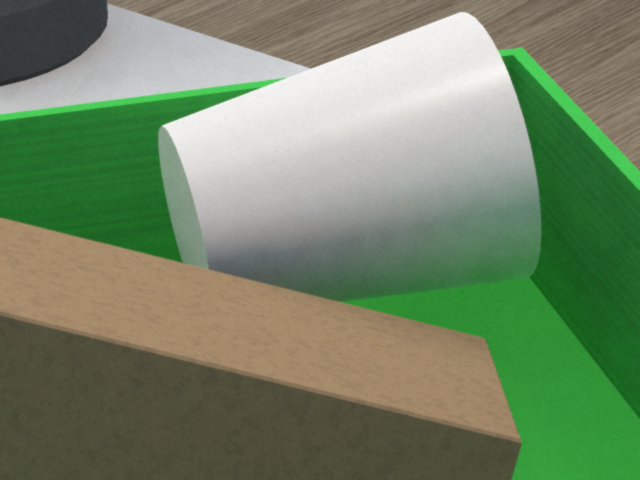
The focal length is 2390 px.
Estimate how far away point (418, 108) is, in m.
0.680
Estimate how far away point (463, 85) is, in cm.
68.2
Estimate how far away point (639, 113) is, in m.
2.817
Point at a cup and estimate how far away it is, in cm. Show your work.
Position in the image: (364, 173)
Edges: (321, 65), (379, 296)
Size in the image = √((379 - 321)² + (296 - 65)²) = 238 px
Physical size ≈ 7.0 cm
Distance = focal length · physical size / size in the image = 2390 · 7.0 / 238 = 70.3 cm
